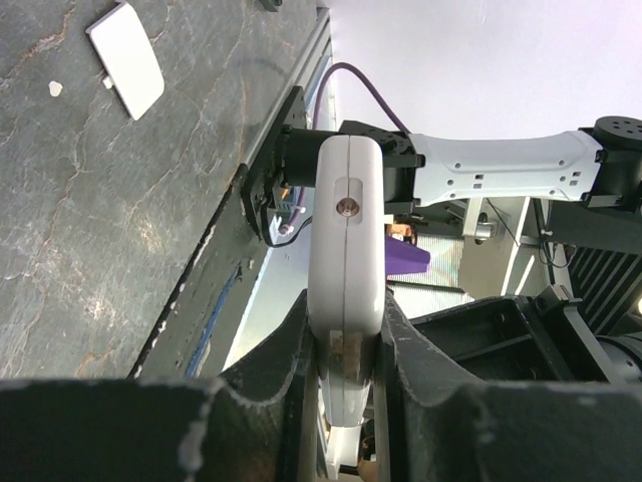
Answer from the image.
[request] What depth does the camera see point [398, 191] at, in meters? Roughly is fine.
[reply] 0.44 m
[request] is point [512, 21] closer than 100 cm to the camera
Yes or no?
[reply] yes
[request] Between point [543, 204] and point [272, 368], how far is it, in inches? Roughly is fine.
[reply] 41 in
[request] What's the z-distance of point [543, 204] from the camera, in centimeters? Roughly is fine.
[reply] 97 cm
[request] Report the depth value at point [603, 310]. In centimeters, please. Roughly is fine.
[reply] 367 cm
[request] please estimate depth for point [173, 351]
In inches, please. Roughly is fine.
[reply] 12 in
